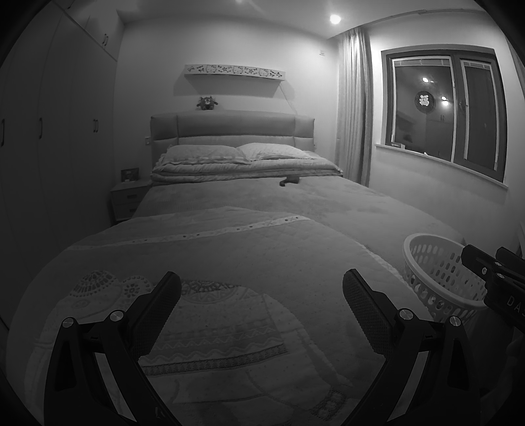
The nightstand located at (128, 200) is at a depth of 6 ft.
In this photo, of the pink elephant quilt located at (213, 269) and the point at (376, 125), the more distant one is the point at (376, 125).
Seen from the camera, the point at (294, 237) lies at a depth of 1 ft.
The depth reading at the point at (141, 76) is 5 ft.
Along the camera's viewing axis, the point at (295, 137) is 7 ft out.
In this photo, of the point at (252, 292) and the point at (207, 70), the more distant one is the point at (207, 70).
